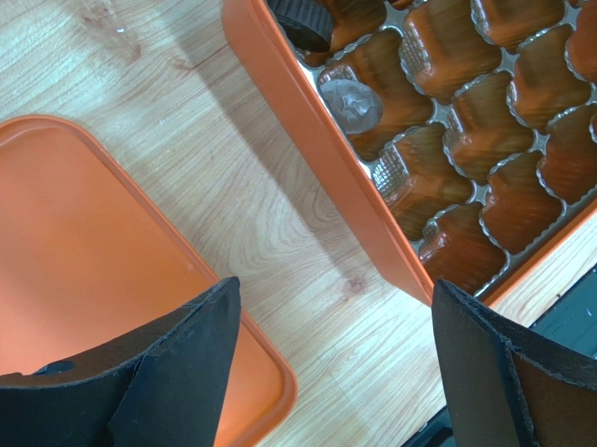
With respect to the fingers, the orange lid @ (42, 264) is located on the left.
Projected onto the approach axis, the distance from the fingertips to the box @ (345, 179) comes to 0.05 m.
From where the picture was taken, the orange lid @ (42, 264) is about 0.18 m away.
